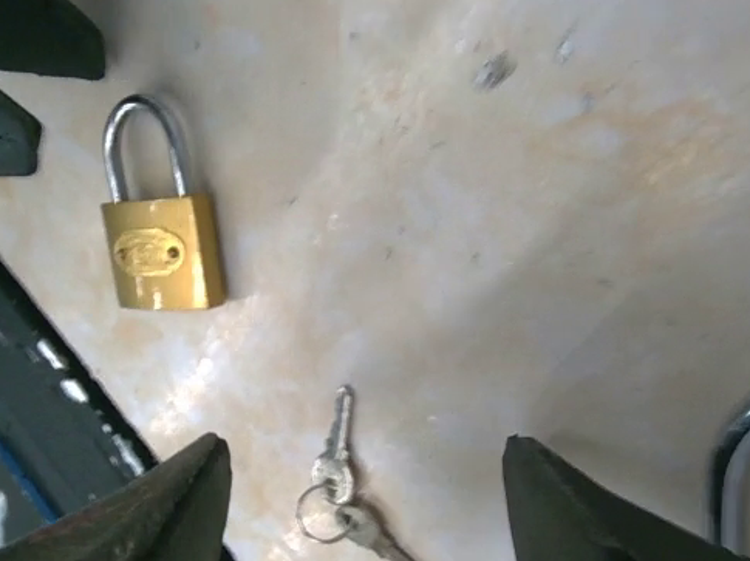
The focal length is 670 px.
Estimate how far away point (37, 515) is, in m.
0.27
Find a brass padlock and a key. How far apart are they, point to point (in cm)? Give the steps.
Brass padlock: pixel (164, 251), depth ≈ 18.3 cm
Key: pixel (368, 535), depth ≈ 18.7 cm
Offset across the image ≈ 9.7 cm
Depth offset = 18.7 − 18.3 = 0.4 cm
Distance = √(offset across the image² + depth offset²) = √(9.7² + 0.4²) = 9.7 cm
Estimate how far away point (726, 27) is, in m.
0.12
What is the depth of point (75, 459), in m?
0.25
